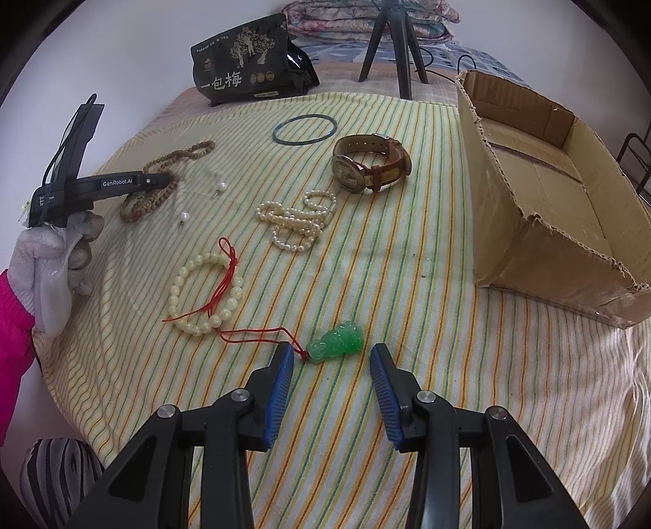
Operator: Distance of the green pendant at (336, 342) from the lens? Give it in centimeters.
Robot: Close to 12.4 centimeters.
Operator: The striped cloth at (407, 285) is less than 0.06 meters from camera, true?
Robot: No
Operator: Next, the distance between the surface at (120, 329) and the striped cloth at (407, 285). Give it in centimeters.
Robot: Estimated: 21.7 centimeters.
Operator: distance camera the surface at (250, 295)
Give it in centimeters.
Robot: Somewhere near 14.5 centimeters.
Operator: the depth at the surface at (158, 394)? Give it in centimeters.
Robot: 12.1 centimeters, roughly.
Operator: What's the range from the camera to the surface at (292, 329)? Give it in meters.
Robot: About 0.132 meters.
